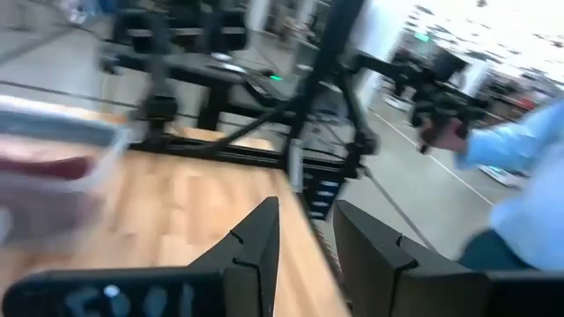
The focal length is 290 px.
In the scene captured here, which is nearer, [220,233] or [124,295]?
[124,295]

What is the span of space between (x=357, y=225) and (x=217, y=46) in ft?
1.56

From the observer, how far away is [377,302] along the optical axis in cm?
7.1

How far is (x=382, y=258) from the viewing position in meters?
0.07

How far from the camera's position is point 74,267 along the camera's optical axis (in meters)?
0.46

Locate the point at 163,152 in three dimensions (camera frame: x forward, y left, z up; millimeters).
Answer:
(844, 359, 27)

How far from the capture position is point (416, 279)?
5.5 centimetres

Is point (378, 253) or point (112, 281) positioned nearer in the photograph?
point (112, 281)

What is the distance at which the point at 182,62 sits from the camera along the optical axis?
0.48 metres

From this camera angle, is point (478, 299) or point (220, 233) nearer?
point (478, 299)

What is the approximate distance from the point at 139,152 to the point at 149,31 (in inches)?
18.03

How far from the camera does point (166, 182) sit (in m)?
0.75

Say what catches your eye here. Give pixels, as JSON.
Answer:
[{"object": "light shirt", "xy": [520, 211]}]

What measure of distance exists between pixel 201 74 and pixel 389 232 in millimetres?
494

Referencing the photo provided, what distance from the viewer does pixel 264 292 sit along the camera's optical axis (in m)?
0.07

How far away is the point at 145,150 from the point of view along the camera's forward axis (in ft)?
2.70

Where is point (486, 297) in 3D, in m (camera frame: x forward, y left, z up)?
(0.038, -0.028, -0.019)
